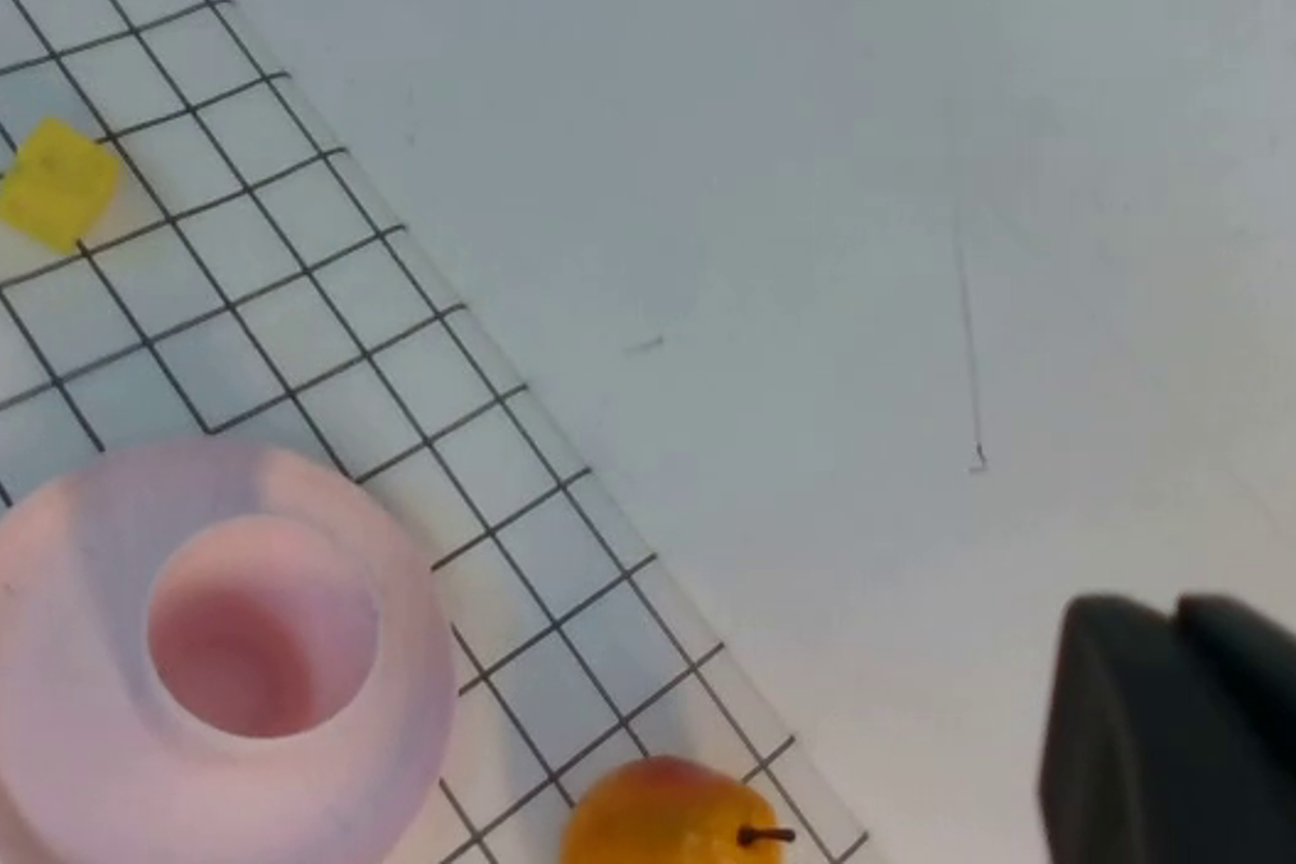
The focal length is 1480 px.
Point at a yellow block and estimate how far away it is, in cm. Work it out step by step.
Location: (55, 185)
Opposite edges: (29, 237), (87, 137)
Apparent size = sqrt((87 - 29)^2 + (237 - 137)^2) = 116 px
Real size ≈ 4.9 cm
Depth = focal length * real size / apparent size = 1480 * 4.9 / 116 = 62.5 cm
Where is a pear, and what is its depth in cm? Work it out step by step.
Location: (659, 823)
Opposite edges: (573, 810), (774, 810)
Apparent size = 774 - 573 = 201 px
Real size ≈ 7.8 cm
Depth = focal length * real size / apparent size = 1480 * 7.8 / 201 = 57.4 cm
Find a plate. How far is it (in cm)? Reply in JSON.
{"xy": [3, 646], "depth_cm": 53.8}
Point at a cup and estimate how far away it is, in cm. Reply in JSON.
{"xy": [256, 629], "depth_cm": 54.5}
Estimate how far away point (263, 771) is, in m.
0.529
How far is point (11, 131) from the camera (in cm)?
65.5
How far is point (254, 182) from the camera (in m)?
0.686
